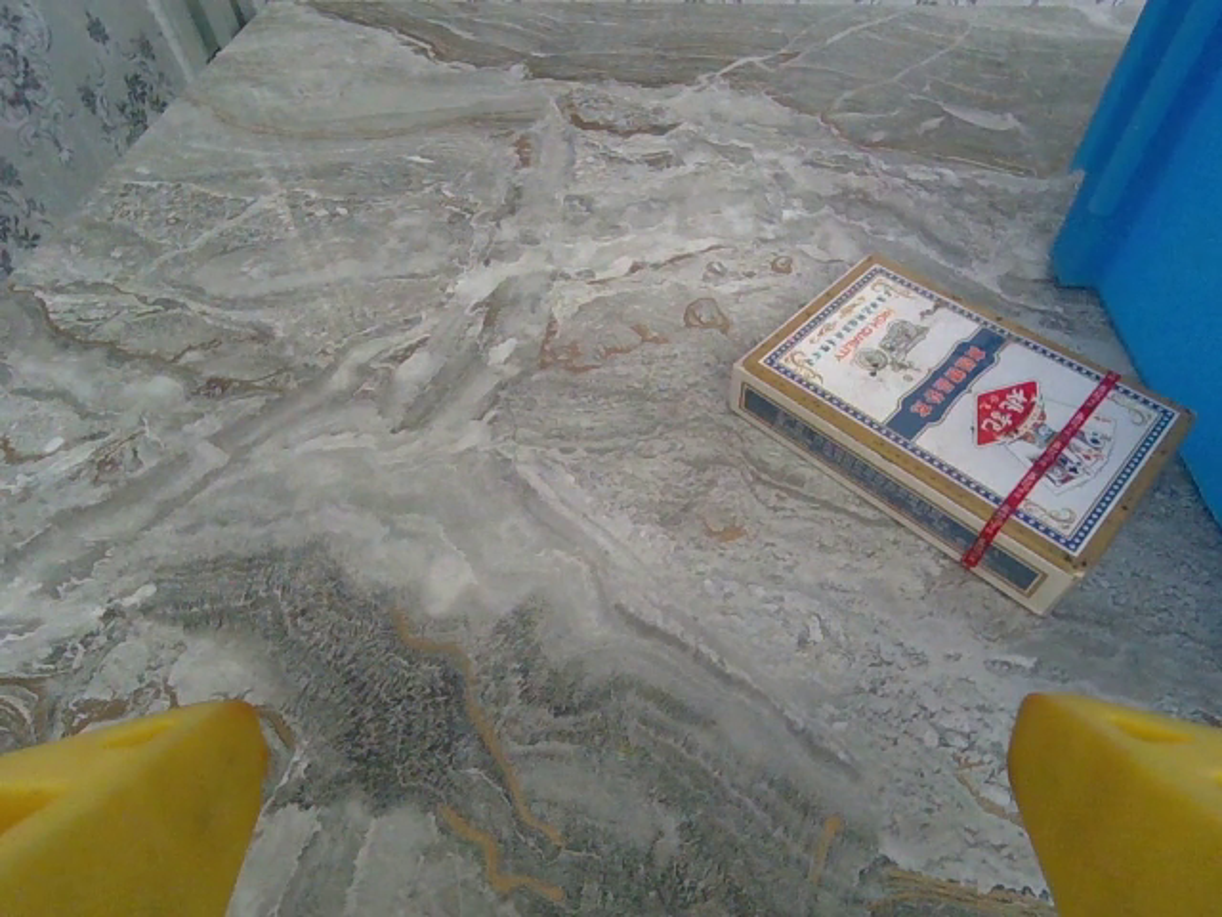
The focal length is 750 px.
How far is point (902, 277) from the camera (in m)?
0.203
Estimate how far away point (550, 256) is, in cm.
24.4
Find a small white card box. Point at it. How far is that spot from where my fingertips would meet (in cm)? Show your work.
Where the fingertips would meet: pixel (631, 741), depth ≈ 9.3 cm
Small white card box: pixel (965, 425), depth ≈ 17.1 cm
Forward = object depth − fingertip depth = 17.1 − 9.3 = 7.8 cm
Right of the fingertips ≈ 7.7 cm
Down from the fingertips ≈ -4.3 cm
Straight-line distance = √(forward² + right² + down²) = √(7.8² + 7.7² + (-4.3)²) = 11.8 cm
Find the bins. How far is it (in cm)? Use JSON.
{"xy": [1165, 172], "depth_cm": 18.3}
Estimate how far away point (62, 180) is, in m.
0.331
